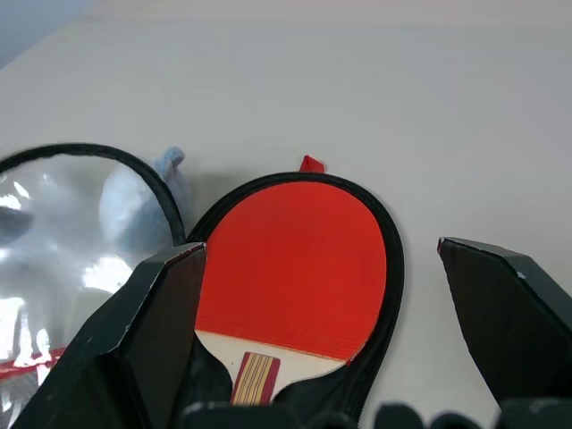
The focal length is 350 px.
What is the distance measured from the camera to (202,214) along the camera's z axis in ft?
1.034

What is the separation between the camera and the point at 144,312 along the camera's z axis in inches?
2.53

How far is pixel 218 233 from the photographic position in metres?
0.293

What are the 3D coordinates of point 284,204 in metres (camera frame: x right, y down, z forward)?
(0.003, -0.009, 0.298)

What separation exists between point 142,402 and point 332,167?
277 millimetres

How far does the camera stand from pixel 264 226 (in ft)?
0.951

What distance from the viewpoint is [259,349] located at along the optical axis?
0.235 meters

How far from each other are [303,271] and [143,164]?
0.465 ft

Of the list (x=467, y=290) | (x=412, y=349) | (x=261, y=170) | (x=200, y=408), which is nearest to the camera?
(x=200, y=408)

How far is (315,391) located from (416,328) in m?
0.077

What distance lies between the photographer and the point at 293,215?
0.290 metres

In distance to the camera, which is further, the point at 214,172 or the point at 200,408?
the point at 214,172

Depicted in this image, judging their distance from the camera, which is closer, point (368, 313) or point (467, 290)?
point (467, 290)

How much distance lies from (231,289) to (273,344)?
53 millimetres

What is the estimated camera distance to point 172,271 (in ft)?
0.249

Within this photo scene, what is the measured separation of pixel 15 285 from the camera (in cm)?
28.1

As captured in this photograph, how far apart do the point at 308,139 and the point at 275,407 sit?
1.019 feet

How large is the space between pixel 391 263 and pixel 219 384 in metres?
0.143

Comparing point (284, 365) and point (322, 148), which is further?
point (322, 148)

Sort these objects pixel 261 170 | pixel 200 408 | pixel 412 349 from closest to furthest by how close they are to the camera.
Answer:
pixel 200 408 → pixel 412 349 → pixel 261 170

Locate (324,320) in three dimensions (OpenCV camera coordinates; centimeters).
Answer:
(2.9, 7.2, 23.8)

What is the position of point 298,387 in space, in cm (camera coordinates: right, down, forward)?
(1.1, 10.8, 21.8)

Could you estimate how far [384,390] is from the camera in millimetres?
214
